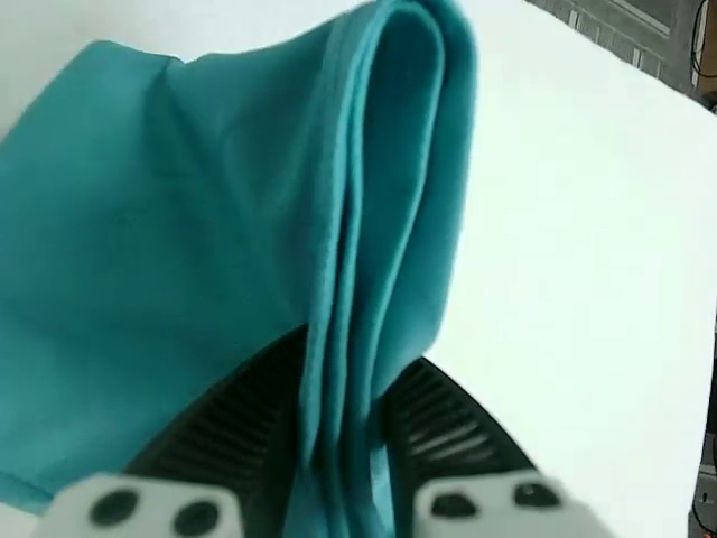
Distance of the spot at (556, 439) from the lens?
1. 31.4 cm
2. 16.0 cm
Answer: 1
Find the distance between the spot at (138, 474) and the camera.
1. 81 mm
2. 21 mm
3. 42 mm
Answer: 1
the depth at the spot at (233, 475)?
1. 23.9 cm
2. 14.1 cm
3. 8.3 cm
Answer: 3
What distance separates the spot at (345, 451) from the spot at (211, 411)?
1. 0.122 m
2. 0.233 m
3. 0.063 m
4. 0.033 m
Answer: 4
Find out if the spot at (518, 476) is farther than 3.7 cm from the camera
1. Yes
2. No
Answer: 1
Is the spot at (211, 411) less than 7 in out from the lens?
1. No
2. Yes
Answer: 2
